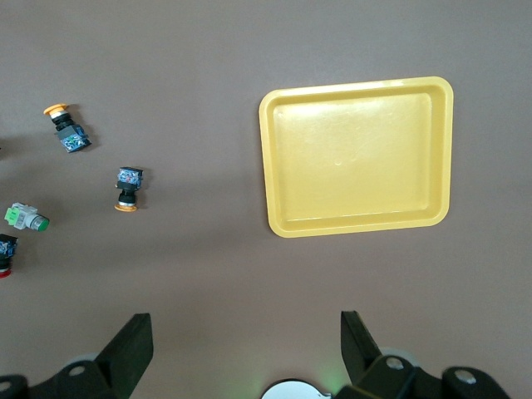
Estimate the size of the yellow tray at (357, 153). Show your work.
Real span ≈ 33.3 cm
Opposite edges: (263, 165), (450, 149)
Span in the image = sqrt((450 - 263)^2 + (165 - 149)^2) = 188 px
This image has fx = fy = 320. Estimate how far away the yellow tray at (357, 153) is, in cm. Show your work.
Depth = focal length * real span / span in the image = 320 * 33.3 / 188 = 56.7 cm
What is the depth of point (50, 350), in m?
0.680
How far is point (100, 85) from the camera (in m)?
0.563
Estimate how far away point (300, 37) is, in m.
0.546
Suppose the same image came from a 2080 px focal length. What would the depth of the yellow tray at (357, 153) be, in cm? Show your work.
Depth = focal length * real span / span in the image = 2080 * 33.3 / 188 = 368.4 cm
